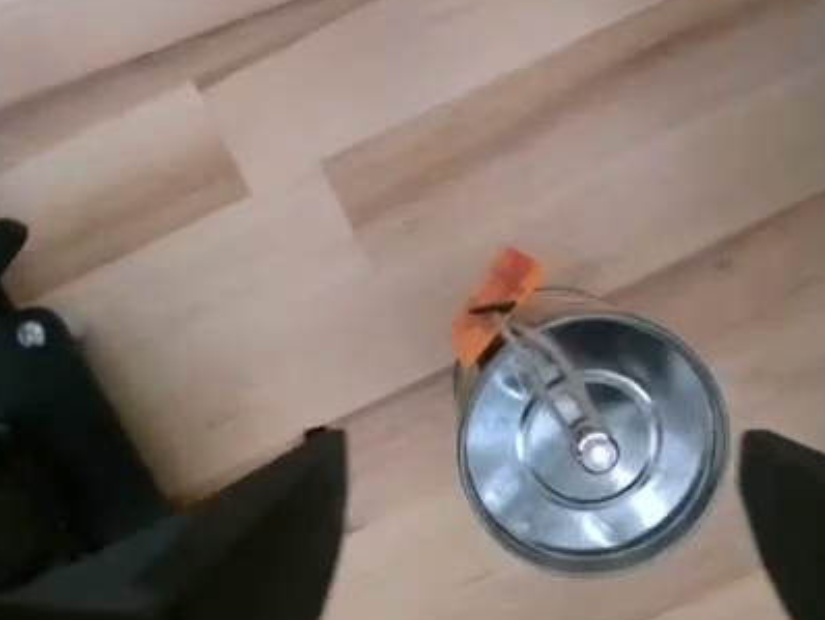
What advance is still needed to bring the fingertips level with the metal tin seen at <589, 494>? 6.5 cm
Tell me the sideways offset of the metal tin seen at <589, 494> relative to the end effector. Right: 1.7 cm
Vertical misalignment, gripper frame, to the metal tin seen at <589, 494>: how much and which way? Down: 4.6 cm
